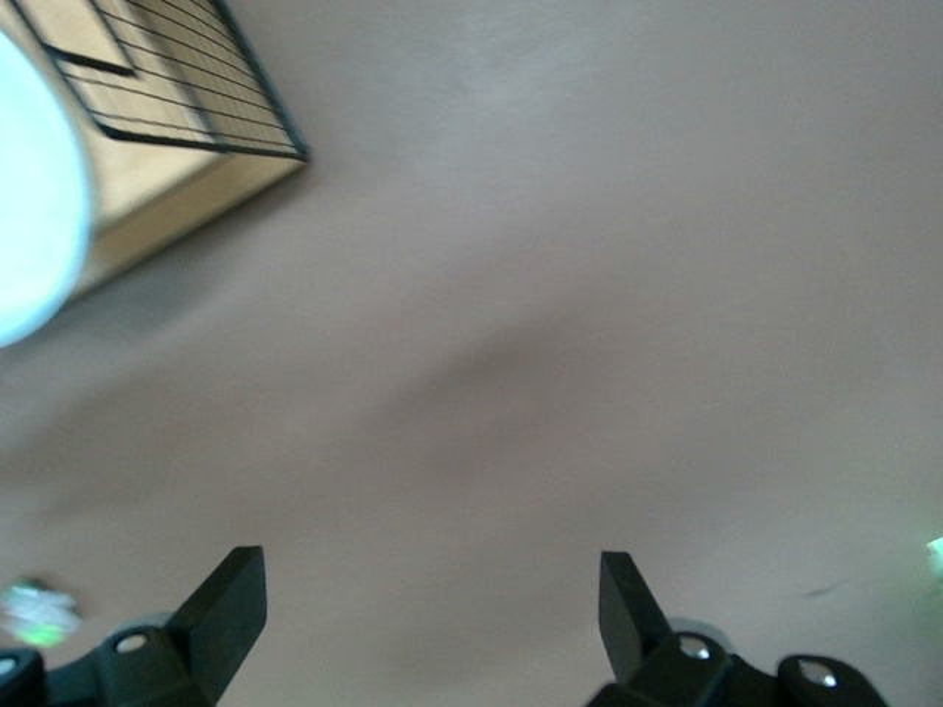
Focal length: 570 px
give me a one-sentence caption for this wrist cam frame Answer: Open black gripper jaws over a pale surface, with a wire-and-wood item and a pale blue rounded object at the left edge.
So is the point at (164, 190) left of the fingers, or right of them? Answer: Easy: left.
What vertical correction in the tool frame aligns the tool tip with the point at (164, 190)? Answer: Should be 13.1 cm up.
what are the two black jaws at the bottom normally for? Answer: gripping and picking up objects
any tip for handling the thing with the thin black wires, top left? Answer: grip gently, avoid bending or snagging the wires
